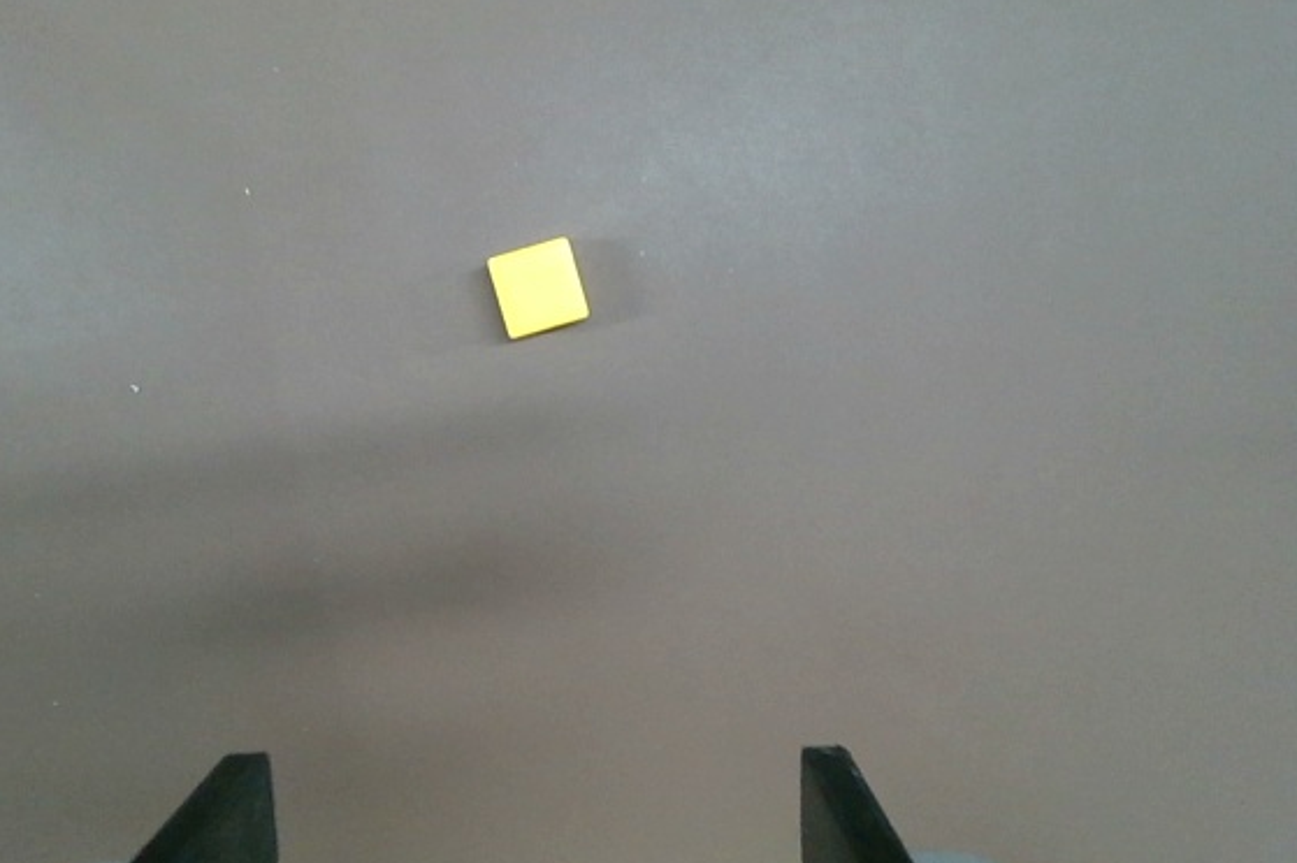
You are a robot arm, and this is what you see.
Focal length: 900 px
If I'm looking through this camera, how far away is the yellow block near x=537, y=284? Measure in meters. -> 0.552 m
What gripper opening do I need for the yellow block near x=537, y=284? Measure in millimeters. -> 52 mm
